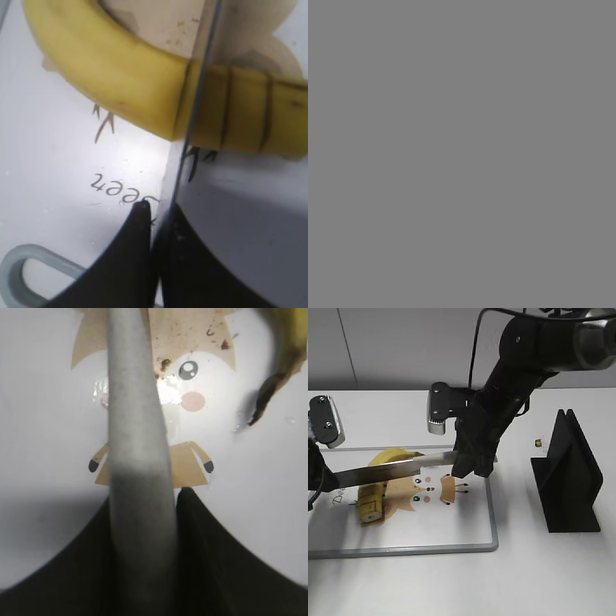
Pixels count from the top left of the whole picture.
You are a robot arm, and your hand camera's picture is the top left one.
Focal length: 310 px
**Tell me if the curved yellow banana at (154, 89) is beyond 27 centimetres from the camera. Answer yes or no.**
No.

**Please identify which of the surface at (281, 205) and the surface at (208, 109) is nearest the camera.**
Pretty sure it's the surface at (208, 109).

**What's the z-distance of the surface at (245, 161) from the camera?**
Estimated at 15.5 centimetres.

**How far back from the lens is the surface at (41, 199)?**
Depth: 17.6 centimetres.

